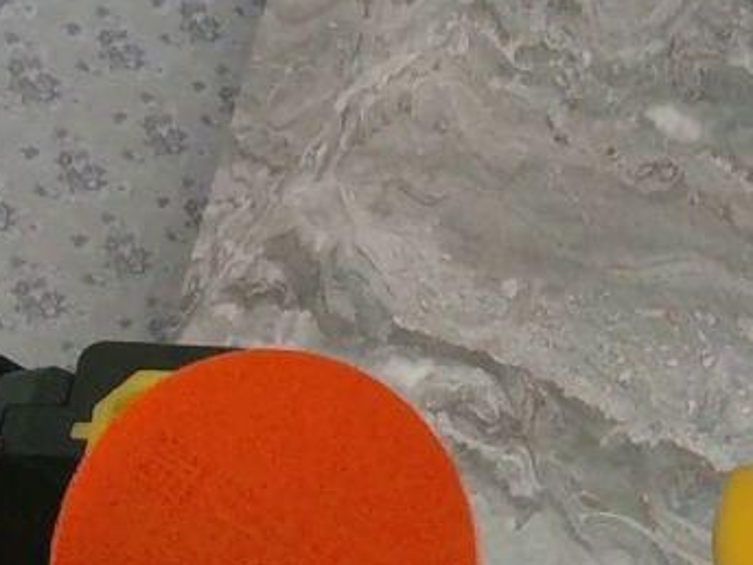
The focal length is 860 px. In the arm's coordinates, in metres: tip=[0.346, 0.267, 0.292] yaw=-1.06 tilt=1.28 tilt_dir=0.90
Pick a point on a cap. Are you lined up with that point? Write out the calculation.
Cap: at (263, 531)
Spot straight below the gripper: (314, 515)
Offset right in the picture: about -0.002 m
Offset up in the picture: about -0.002 m
Picture right, in the arm's axes = (cos(yaw), sin(yaw)) = (cos(-1.06), sin(-1.06)) = (0.489, -0.872)
Picture up, in the arm's axes = (-sin(yaw), cos(yaw)) = (0.872, 0.489)
Move = offset right * picture right + offset up * picture up = -0.002 * (0.489, -0.872) + (-0.002) * (0.872, 0.489) = (-0.003, 0.001) m
Goal = tip + move = (0.346, 0.267) + (-0.003, 0.001) = (0.343, 0.268) m
Length of the move = sqrt((-0.003)^2 + 0.001^2) = 0.003 m
Lined up (within 0.02 m)? 0.003 < 0.02, so yes
